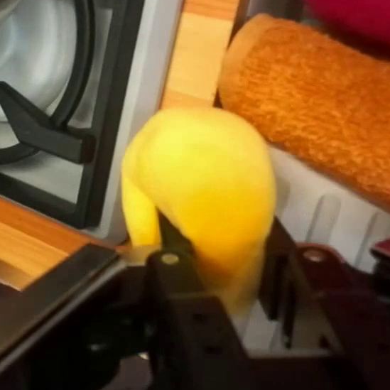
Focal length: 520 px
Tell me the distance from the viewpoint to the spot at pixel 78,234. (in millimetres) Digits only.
223

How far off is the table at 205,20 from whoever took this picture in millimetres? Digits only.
192

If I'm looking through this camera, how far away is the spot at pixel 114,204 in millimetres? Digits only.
208

